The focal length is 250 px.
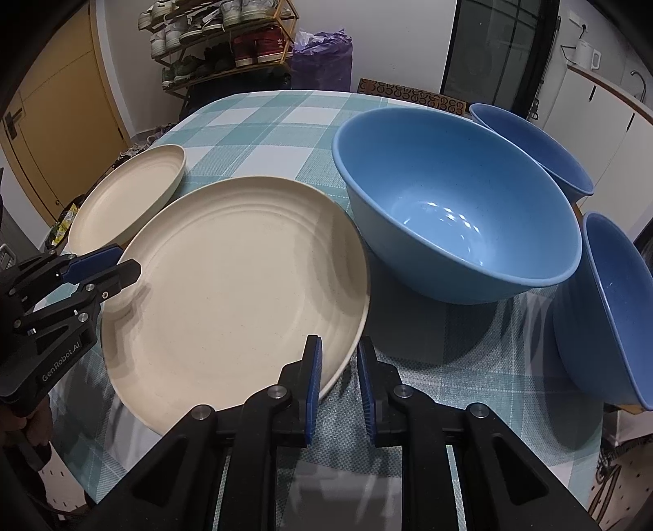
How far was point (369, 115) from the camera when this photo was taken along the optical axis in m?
0.15

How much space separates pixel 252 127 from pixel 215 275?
0.27 metres

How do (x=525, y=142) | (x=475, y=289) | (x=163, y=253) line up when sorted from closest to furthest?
(x=475, y=289) → (x=163, y=253) → (x=525, y=142)

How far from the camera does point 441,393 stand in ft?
0.45

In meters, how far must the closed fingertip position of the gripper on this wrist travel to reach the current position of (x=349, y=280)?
0.04

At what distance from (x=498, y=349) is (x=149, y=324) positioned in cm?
26.1

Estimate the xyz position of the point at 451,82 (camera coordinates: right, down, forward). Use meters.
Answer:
(0.778, -1.378, 1.176)

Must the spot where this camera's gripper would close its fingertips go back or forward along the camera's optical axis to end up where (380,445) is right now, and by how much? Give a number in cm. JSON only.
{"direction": "back", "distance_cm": 6.3}

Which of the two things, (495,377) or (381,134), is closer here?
(495,377)

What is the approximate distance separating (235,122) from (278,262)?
1.053 feet

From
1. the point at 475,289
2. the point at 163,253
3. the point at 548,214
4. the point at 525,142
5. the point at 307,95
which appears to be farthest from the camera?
the point at 307,95

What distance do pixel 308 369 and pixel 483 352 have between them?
130 mm

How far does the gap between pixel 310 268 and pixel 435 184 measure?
13.4 cm

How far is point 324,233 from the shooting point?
0.17 meters

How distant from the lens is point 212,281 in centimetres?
16.8

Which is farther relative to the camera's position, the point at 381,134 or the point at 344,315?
the point at 381,134

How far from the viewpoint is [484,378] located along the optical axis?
0.14 meters

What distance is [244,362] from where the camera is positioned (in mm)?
145

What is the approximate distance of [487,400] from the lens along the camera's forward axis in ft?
0.44

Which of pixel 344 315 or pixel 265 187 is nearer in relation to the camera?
pixel 344 315

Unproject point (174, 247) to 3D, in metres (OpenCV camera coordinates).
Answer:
(-0.138, -0.030, 0.177)

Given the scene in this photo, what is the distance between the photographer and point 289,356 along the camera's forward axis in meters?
0.14

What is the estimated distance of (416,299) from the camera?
0.17 m

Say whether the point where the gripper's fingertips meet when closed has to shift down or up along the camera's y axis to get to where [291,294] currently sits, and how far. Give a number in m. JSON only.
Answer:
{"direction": "up", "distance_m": 0.029}

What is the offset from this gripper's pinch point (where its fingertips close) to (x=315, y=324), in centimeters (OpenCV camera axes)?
(-1.5, -1.1, 2.0)

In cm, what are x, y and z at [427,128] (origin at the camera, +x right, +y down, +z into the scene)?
(7.5, -12.8, 17.0)
